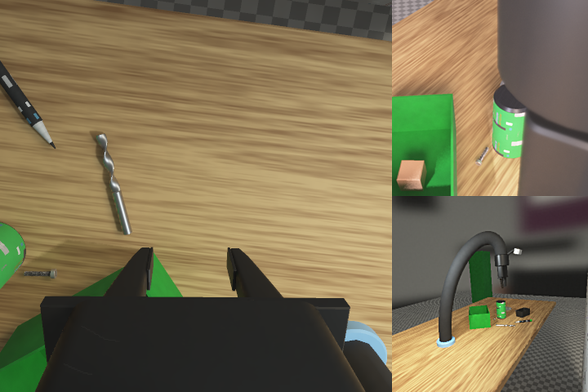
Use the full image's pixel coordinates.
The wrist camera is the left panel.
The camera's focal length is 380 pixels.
[INFO] the marker at pixel 14,92 / the bolt at pixel 51,274 distance (inches): 8
[INFO] the spot at 21,6 / the spot at 221,121 distance (inches): 9
[INFO] the spot at 258,9 / the spot at 25,205 distance (inches): 39
[INFO] the spot at 35,94 / the spot at 352,90 distance (inches): 13
[INFO] camera depth of the bolt at pixel 51,274 (inches): 17
[INFO] larger camera distance the spot at 21,6 or the spot at 258,9: spot at 258,9
[INFO] depth at the marker at pixel 14,92 (inches): 15
